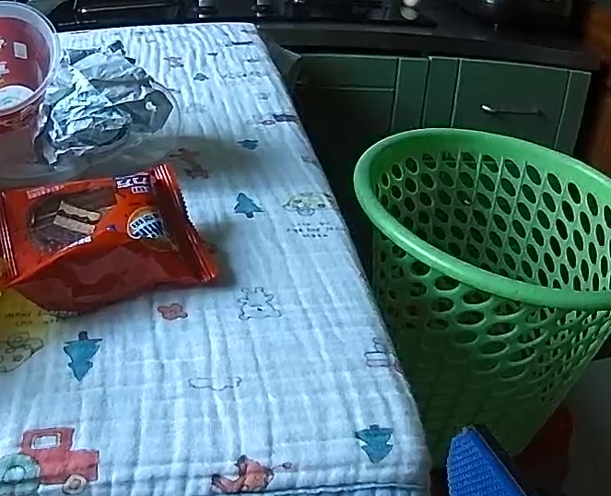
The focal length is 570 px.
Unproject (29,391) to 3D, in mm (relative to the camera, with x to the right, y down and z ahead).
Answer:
(-117, 61, 216)

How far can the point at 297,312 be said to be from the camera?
0.902 feet

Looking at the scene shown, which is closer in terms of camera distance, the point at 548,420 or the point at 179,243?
the point at 179,243

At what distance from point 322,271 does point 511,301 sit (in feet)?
0.467

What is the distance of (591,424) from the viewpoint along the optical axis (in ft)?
3.933

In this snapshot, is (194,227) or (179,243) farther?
(194,227)

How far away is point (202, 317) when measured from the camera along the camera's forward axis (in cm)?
26.7

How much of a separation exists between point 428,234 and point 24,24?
0.418 meters

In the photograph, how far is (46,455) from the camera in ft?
0.625

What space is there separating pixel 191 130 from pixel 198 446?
0.309 m

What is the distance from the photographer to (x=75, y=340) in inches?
9.65

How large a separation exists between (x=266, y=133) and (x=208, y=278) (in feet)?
0.682

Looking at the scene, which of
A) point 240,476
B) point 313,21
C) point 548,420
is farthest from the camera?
point 313,21

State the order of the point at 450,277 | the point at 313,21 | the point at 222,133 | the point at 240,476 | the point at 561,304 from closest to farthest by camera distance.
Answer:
the point at 240,476, the point at 561,304, the point at 450,277, the point at 222,133, the point at 313,21

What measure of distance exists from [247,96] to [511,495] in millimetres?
495

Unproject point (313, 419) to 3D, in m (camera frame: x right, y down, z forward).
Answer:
(0.004, 0.068, 0.220)

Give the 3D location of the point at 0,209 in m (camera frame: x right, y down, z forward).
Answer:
(-0.161, -0.022, 0.271)

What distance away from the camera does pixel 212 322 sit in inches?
10.40

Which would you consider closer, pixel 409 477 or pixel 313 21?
pixel 409 477

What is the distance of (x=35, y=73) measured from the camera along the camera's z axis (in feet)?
1.171

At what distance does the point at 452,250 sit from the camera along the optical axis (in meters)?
0.592

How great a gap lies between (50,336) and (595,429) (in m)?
1.310

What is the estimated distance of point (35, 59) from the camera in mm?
355
